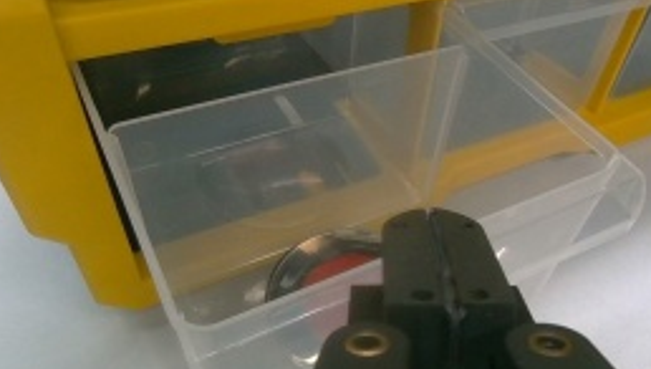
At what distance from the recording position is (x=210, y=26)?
0.16 metres

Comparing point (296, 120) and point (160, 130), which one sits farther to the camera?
point (296, 120)

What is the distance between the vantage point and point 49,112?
5.66 inches

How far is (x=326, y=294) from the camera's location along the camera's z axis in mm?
117

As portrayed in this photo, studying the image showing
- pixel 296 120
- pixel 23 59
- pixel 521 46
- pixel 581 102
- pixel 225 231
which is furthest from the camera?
pixel 581 102

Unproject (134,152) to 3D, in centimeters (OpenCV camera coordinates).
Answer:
(-5.5, -0.9, 16.6)

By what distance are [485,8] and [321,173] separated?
0.276ft

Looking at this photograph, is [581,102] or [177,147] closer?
[177,147]

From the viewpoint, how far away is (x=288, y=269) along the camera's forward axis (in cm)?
19.9

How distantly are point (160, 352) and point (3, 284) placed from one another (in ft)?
0.24

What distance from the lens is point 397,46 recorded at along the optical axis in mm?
215

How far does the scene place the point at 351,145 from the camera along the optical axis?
0.20m

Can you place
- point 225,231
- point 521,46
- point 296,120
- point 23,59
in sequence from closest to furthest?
point 23,59 < point 296,120 < point 225,231 < point 521,46

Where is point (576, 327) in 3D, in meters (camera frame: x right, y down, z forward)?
(0.106, 0.060, 0.219)

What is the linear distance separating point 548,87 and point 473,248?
0.649ft

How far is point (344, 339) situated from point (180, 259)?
5.71 inches

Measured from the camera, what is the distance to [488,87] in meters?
0.19

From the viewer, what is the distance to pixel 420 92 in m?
0.20

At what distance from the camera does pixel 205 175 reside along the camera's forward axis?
18.6cm

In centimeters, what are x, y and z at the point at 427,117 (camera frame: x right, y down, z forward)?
(3.8, -2.5, 20.4)

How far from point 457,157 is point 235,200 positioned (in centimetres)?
8.7

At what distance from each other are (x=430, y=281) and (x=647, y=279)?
0.20 m
